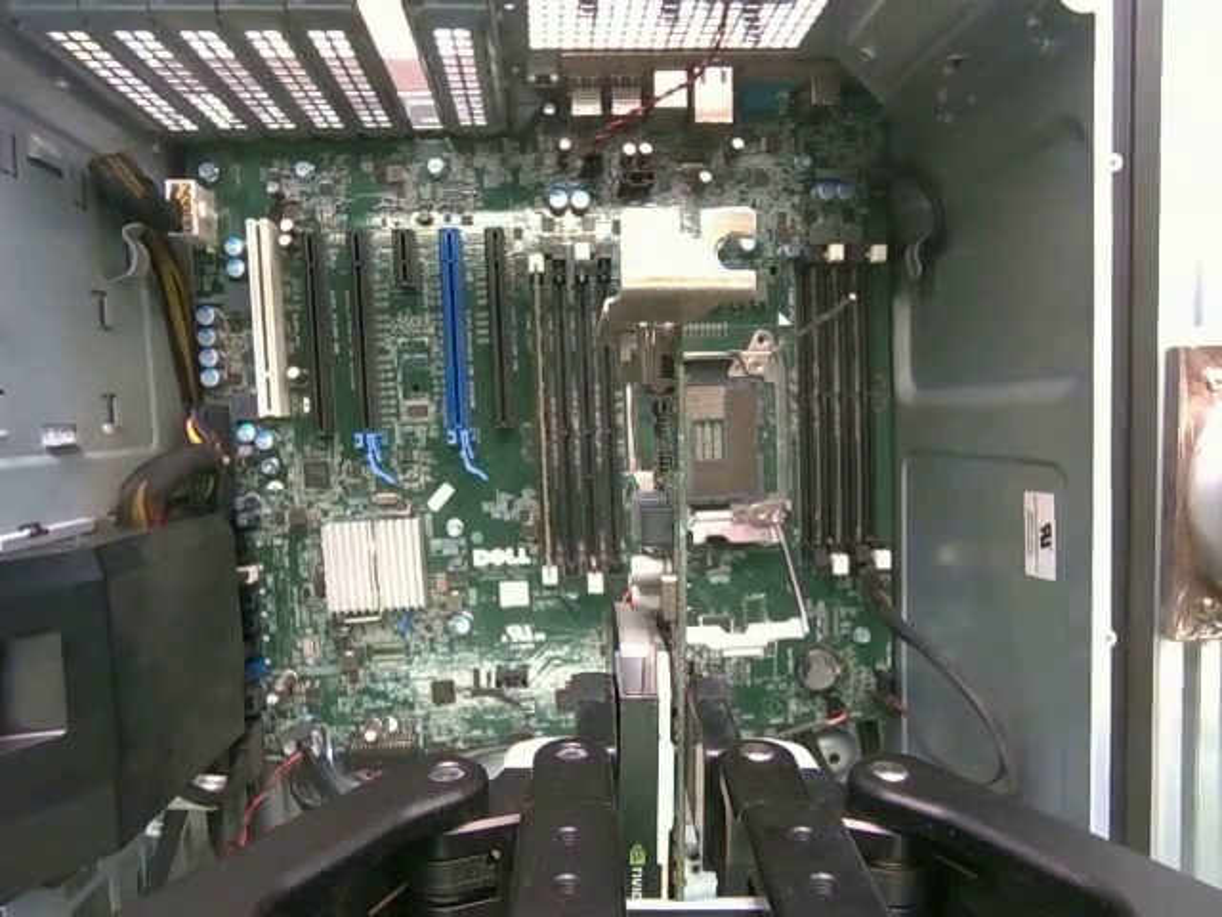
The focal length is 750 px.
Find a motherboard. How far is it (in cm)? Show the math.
Location: (451, 457)
Endpoints: (231, 439), (889, 408)
Size in pixels = √((889 - 231)² + (439 - 408)²) = 659 px
Actual size ≈ 30.6 cm
Depth = focal length × actual size / size in pixels = 750 × 30.6 / 659 = 34.8 cm
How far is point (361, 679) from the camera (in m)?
0.35
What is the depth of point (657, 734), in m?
0.13
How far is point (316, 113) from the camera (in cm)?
30.7
